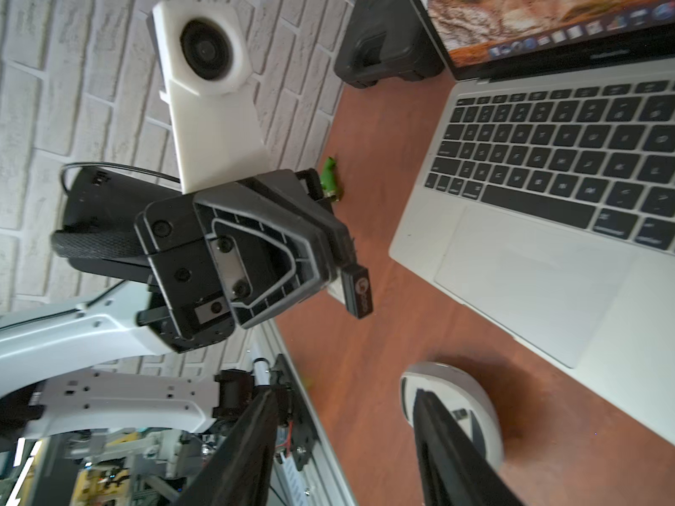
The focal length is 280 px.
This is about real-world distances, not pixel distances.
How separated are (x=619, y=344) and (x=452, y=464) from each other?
0.624ft

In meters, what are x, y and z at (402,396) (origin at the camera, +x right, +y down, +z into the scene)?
(0.065, 0.132, 0.280)

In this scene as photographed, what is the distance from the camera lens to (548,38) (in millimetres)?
218

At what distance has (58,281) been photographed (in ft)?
1.894

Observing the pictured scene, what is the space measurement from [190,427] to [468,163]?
50.4 centimetres

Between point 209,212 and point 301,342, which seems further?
point 301,342

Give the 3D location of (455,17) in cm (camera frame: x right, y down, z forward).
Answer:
(10.9, -20.2, 25.4)

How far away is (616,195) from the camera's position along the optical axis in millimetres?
189

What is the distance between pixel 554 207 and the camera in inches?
8.62

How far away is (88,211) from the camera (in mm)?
188

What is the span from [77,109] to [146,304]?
49.1 centimetres

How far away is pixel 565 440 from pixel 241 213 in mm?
255

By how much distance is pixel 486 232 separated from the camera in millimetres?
265

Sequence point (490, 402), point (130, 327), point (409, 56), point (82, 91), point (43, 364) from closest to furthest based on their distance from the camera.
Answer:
point (490, 402) < point (130, 327) < point (43, 364) < point (409, 56) < point (82, 91)

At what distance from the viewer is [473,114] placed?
30.1cm

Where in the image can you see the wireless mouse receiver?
(358, 287)

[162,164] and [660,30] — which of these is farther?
[162,164]

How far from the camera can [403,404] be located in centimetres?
28.0
